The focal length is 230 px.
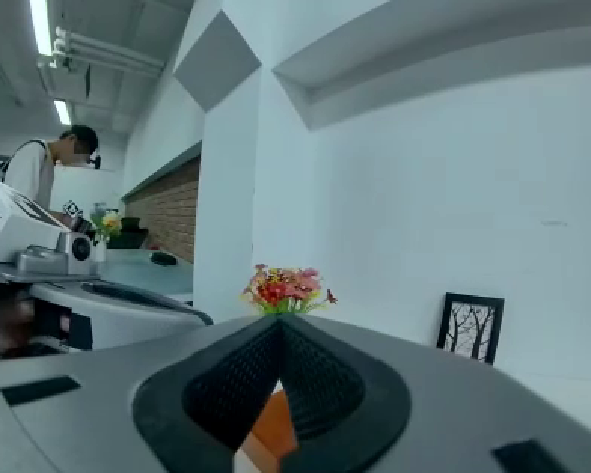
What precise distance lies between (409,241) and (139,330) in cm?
50.9

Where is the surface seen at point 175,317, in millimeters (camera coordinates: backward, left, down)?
(-111, 63, 45)

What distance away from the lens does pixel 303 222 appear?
673 mm

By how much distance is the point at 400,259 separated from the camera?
0.499 meters

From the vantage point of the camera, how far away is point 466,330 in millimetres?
375

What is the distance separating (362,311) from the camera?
1.847 feet

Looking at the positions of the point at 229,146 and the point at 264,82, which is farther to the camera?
the point at 229,146

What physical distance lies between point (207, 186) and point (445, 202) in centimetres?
72.8

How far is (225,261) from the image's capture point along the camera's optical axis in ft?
2.163

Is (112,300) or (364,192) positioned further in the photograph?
(364,192)

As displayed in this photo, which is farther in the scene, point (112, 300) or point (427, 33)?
point (427, 33)

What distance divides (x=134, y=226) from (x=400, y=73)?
2734 millimetres

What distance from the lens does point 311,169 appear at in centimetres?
67.5

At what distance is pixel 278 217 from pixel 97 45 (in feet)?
10.670

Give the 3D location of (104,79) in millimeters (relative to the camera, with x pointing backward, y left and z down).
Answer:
(-2277, 2917, -2319)

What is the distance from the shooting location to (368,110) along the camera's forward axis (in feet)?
1.746

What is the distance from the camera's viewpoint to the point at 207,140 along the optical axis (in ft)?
2.595
